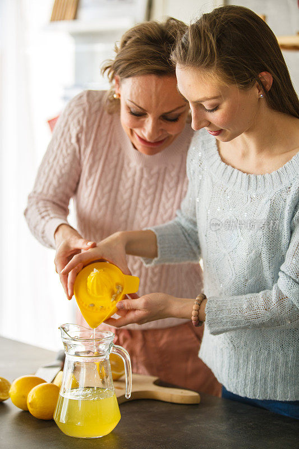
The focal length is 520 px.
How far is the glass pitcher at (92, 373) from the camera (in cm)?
102.1
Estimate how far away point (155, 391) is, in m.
1.278
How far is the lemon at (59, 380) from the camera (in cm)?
126.6
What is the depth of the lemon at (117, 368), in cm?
135.0
